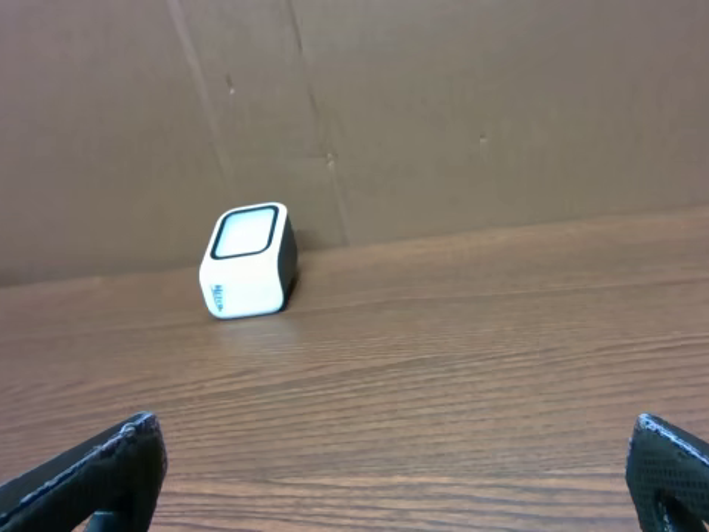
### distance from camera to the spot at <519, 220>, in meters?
0.598

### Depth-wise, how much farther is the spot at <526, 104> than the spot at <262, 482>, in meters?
0.207

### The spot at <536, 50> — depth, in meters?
0.510

